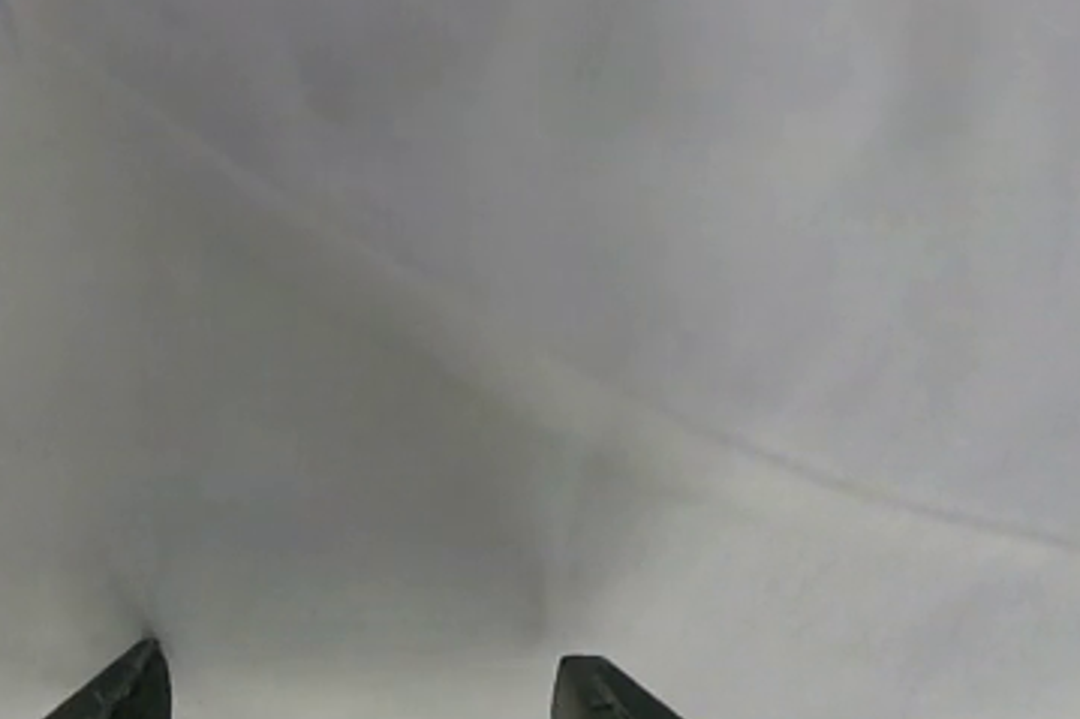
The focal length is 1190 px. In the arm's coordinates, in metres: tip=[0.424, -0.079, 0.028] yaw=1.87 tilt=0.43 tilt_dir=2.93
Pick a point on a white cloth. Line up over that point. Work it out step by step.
White cloth: at (750, 251)
Where the gripper would land: (353, 626)
Gap right in the picture ~ 0.050 m
Gap up in the picture ~ 0.049 m
Picture right, in the arm's axes = (cos(yaw), sin(yaw)) = (cos(1.87), sin(1.87)) = (-0.295, 0.956)
Picture up, in the arm's axes = (-sin(yaw), cos(yaw)) = (-0.956, -0.295)
Move = gap right * picture right + gap up * picture up = 0.050 * (-0.295, 0.956) + 0.049 * (-0.956, -0.295) = (-0.062, 0.033) m
Target = tip + move = (0.424, -0.079) + (-0.062, 0.033) = (0.362, -0.046) m
Distance to move = sqrt((-0.062)**2 + 0.033**2) = 0.070 m
Lined up already (within 0.02 m)? 0.070 >= 0.02, so no
